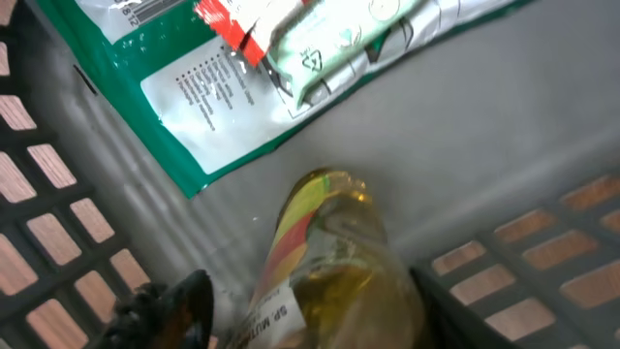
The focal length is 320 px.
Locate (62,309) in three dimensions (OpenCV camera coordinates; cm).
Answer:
(-11.0, 5.9, 13.7)

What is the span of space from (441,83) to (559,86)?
0.203 feet

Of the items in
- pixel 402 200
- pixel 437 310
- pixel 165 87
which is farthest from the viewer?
pixel 402 200

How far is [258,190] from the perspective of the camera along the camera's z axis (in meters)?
0.180

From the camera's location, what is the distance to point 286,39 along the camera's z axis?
136 mm

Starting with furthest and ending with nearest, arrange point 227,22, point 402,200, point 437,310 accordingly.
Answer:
point 402,200 > point 227,22 > point 437,310

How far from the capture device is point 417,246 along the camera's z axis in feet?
0.596

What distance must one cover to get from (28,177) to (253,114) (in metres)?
0.112

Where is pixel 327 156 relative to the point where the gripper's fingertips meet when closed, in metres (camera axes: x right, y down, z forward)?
(0.010, -0.044, 0.081)

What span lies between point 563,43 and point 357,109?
0.110 m

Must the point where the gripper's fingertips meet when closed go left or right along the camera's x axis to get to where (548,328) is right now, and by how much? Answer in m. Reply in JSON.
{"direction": "right", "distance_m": 0.086}

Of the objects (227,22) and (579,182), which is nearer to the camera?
(227,22)

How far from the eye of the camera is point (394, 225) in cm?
18.1

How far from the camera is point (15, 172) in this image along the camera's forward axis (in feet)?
0.478

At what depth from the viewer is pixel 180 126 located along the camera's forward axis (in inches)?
6.45

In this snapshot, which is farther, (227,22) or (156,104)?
(156,104)

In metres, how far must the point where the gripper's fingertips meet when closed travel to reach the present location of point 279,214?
0.088

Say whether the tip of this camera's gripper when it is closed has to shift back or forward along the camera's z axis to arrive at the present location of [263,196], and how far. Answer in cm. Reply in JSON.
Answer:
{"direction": "forward", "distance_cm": 8.6}

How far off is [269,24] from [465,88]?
10.7cm

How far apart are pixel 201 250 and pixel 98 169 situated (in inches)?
2.91

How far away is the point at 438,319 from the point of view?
0.214ft

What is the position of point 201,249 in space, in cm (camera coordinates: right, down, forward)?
(-6.6, 4.5, 18.8)

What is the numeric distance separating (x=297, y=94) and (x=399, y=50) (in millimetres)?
54

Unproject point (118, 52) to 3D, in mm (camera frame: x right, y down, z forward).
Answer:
(-94, -60, 152)

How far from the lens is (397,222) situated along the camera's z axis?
0.181 m

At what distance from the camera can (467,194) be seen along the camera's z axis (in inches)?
6.92

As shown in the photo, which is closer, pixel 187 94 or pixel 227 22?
pixel 227 22
